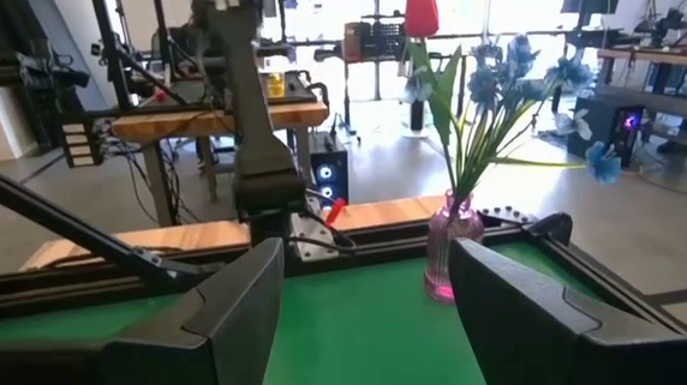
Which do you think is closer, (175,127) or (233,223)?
(233,223)

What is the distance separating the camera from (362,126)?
159.57 inches

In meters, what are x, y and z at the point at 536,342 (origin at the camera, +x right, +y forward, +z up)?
(0.035, 0.071, -0.027)

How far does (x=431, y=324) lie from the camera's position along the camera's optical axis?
420 mm

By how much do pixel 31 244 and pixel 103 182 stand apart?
2.684 ft

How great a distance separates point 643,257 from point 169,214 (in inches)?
88.44

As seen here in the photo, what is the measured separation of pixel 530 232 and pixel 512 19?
396.7 cm

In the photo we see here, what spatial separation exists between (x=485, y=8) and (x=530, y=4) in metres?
0.408

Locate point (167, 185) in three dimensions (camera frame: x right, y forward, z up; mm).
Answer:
(-687, 1508, 28)

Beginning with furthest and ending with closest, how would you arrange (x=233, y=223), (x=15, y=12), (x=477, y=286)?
(x=15, y=12) → (x=233, y=223) → (x=477, y=286)

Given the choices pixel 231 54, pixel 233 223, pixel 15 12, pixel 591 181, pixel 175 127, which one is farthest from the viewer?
pixel 15 12

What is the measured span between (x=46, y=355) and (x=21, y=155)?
459.6 cm

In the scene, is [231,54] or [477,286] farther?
[231,54]

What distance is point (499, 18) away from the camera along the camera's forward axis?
150.98 inches

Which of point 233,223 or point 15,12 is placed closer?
point 233,223

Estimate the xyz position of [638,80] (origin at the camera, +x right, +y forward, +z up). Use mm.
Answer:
(2500, 3296, 947)

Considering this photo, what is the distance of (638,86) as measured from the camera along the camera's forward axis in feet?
10.833

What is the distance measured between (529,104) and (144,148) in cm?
140.1

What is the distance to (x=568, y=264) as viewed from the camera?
0.491 metres

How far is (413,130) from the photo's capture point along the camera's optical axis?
3.955 meters

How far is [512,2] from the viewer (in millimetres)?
3775

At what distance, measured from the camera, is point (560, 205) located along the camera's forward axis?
2.505 meters

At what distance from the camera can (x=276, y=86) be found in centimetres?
167.8
